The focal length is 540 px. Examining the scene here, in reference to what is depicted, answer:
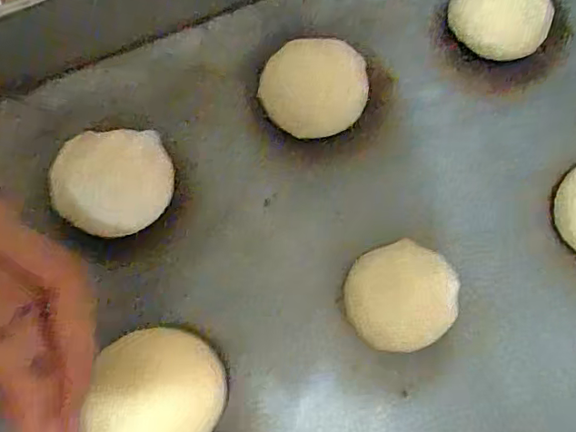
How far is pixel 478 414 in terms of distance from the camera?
0.286m

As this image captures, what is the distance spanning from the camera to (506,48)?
30.3 cm

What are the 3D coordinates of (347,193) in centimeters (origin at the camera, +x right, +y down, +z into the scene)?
(3.4, -1.3, 30.7)

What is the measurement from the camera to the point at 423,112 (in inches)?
12.33

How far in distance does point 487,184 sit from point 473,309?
73 millimetres

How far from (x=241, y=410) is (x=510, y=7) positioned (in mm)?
260

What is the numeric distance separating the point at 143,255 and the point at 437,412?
17.7cm

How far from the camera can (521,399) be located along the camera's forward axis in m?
0.287

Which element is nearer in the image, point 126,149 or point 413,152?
point 126,149

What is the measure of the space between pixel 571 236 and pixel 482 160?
64mm

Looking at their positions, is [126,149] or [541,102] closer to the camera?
[126,149]

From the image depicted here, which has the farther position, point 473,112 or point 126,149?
point 473,112

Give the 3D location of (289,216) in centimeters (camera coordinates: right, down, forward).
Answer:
(0.1, 0.0, 30.3)

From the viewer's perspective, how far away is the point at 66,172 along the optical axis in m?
0.271

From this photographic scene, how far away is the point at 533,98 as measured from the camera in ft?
1.028

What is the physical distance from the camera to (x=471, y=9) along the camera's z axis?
0.970ft

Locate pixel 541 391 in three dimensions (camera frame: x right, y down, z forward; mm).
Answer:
(135, 93, 288)

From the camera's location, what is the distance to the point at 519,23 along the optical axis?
297mm

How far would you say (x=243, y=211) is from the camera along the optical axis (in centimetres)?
30.0

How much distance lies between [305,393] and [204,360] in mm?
59

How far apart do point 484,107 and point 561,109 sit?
0.043 m
